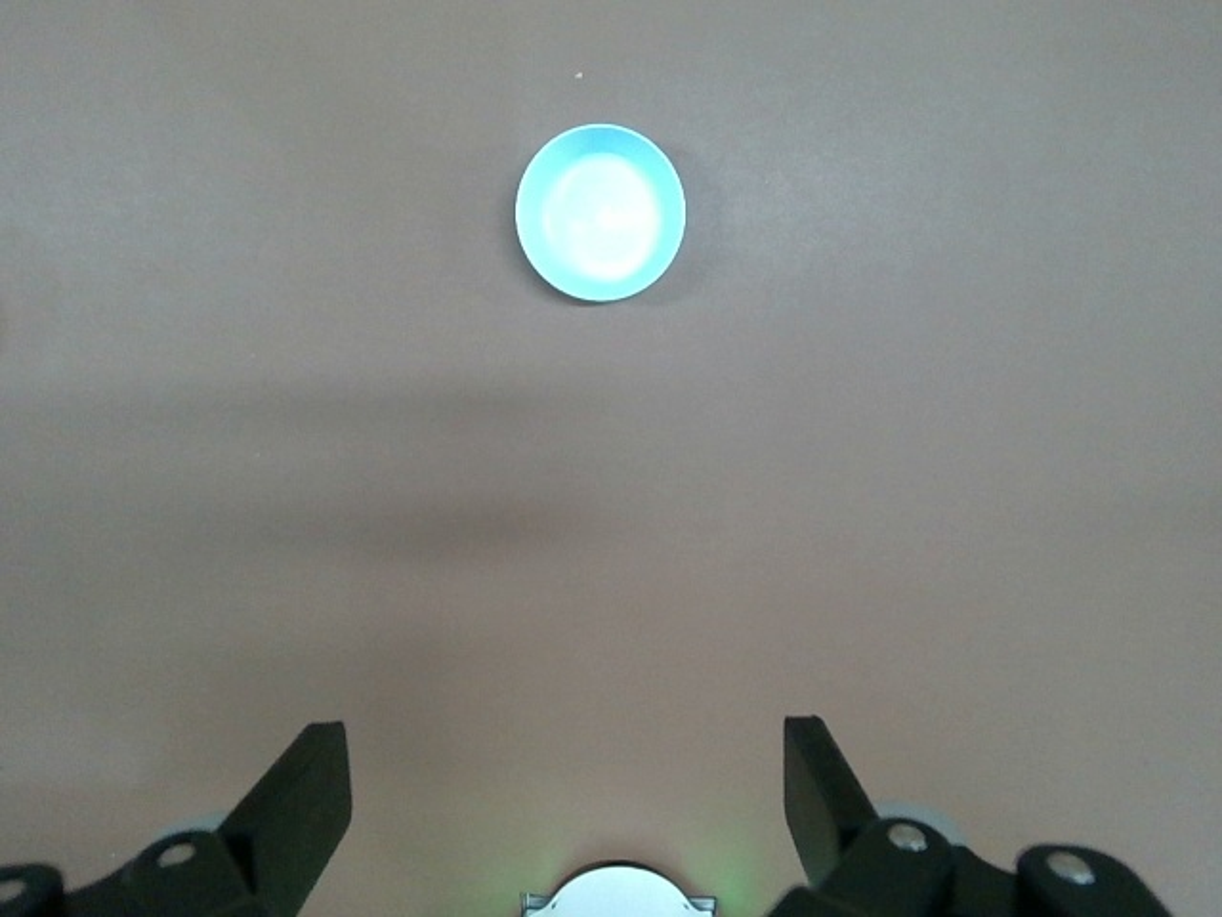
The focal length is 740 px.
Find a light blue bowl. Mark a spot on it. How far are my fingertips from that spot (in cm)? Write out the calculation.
Where the fingertips would meet: at (567, 730), depth ≈ 16.4 cm
Light blue bowl: at (600, 191), depth ≈ 55.6 cm
Ahead = object depth − fingertip depth = 55.6 − 16.4 = 39.2 cm
Right of the fingertips ≈ -0.1 cm
Down from the fingertips ≈ -26.3 cm
Straight-line distance = √(ahead² + right² + down²) = √(39.2² + (-0.1)² + (-26.3)²) = 47.2 cm
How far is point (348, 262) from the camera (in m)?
0.57
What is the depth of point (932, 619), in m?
0.63
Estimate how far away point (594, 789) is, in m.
0.68
